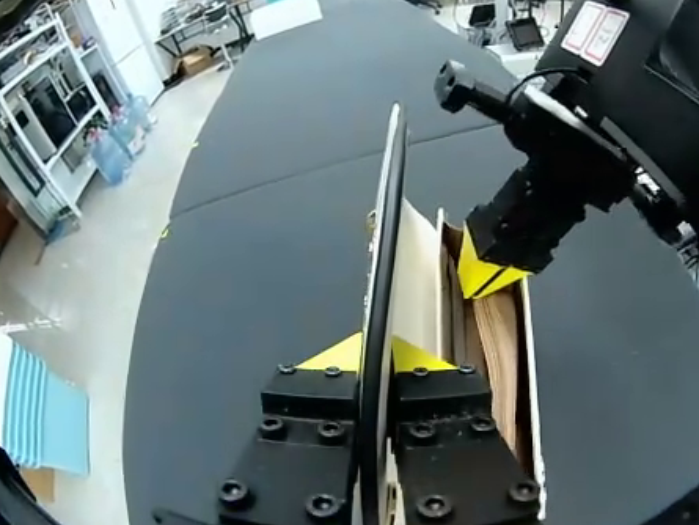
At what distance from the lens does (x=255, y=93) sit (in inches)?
29.38

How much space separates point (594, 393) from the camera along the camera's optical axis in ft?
0.722

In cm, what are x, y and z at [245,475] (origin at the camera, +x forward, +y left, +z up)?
(6.0, 2.3, -4.7)

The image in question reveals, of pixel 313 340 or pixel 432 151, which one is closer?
pixel 313 340

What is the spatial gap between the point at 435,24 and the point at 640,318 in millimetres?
965

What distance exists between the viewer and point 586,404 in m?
0.218

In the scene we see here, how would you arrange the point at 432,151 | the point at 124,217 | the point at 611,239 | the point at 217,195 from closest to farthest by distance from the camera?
1. the point at 611,239
2. the point at 432,151
3. the point at 217,195
4. the point at 124,217

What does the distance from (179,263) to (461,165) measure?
1.392 ft

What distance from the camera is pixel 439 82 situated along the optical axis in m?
0.102

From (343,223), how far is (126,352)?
1625mm

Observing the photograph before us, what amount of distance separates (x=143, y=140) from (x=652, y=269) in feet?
12.582

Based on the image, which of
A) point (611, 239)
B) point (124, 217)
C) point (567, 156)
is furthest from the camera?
point (124, 217)

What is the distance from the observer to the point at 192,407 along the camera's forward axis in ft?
1.028

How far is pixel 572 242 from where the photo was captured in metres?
0.308

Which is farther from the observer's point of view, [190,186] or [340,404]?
[190,186]

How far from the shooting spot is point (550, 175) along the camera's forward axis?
0.116m

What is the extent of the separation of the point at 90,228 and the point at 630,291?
3264 mm

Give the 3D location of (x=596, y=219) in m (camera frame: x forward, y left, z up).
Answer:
(0.313, -0.291, 0.042)

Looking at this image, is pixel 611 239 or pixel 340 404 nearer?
pixel 340 404

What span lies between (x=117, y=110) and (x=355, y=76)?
335.4 cm

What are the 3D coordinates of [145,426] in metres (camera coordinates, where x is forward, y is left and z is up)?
(0.308, 0.245, -0.204)

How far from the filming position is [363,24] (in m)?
0.920

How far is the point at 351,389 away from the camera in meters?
0.084
